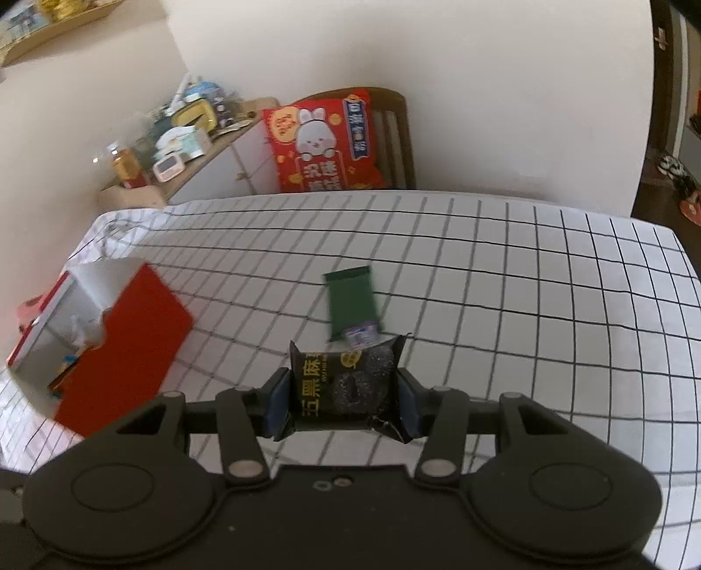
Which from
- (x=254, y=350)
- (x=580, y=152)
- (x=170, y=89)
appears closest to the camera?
(x=254, y=350)

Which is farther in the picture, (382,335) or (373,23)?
(373,23)

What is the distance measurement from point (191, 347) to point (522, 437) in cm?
36.9

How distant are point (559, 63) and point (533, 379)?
35.94 inches

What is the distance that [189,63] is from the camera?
0.91 m

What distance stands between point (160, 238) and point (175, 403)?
611 mm

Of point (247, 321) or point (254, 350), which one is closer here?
point (254, 350)

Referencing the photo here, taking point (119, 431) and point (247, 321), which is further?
point (247, 321)

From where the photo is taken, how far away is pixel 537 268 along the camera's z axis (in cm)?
30.1

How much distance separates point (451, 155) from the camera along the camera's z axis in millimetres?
954

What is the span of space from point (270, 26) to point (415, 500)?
118.4cm

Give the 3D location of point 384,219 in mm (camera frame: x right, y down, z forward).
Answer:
(51, -103, 414)

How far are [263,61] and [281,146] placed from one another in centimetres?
33.8

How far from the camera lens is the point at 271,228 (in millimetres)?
471

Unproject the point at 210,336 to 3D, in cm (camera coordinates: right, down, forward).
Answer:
(-15.7, 4.3, 35.9)

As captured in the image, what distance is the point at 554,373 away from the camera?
22.8cm

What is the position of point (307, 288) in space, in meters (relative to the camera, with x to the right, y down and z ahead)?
(-0.042, -0.012, 0.368)

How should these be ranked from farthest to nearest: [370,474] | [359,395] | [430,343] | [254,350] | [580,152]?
[580,152]
[254,350]
[430,343]
[359,395]
[370,474]

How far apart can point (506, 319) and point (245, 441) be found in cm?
27.1

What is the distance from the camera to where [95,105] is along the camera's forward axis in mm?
646

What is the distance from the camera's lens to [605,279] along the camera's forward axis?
266mm

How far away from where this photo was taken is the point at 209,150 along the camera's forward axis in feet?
2.64

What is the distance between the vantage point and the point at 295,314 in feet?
1.14
